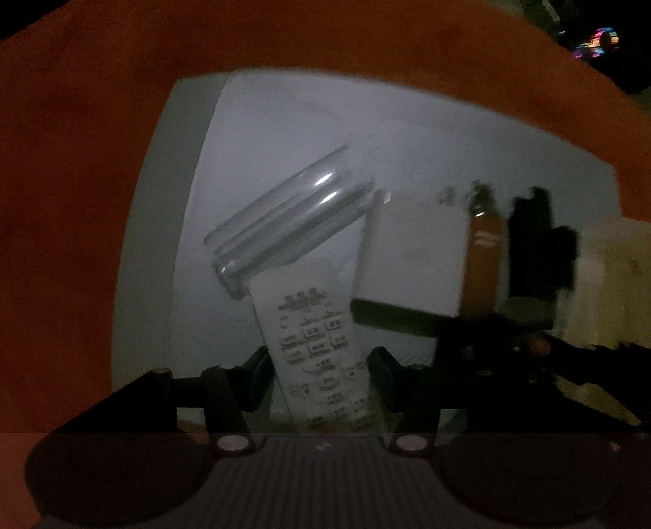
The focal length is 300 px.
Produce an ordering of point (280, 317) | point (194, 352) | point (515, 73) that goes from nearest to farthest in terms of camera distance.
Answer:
1. point (280, 317)
2. point (194, 352)
3. point (515, 73)

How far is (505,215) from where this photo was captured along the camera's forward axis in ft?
0.600

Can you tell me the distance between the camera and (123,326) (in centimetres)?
16.9

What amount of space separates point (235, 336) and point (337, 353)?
0.209 feet

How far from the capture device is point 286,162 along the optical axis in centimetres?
17.8

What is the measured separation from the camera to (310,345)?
14.8 centimetres

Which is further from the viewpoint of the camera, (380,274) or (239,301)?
(239,301)

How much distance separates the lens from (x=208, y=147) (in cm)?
17.6

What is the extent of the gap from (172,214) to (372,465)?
18.1 cm

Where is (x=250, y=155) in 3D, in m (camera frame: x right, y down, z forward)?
(-0.048, -0.082, 0.177)

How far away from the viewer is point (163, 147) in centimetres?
17.5

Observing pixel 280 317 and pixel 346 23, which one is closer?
pixel 280 317

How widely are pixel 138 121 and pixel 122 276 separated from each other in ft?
0.392

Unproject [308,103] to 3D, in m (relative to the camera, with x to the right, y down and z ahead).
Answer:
(-0.012, -0.123, 0.180)

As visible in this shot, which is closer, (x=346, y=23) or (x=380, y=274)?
(x=380, y=274)

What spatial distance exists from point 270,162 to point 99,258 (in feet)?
0.452

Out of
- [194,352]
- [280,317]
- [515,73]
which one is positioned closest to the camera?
[280,317]

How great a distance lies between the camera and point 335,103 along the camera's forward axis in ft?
0.594

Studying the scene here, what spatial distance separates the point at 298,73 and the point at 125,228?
0.537 feet

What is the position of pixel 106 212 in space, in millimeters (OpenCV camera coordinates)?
(-157, -52, 171)

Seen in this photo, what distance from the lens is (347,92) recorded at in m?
0.182

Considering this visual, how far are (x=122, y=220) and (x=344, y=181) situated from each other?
153 millimetres

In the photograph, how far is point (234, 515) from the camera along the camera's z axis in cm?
3.8
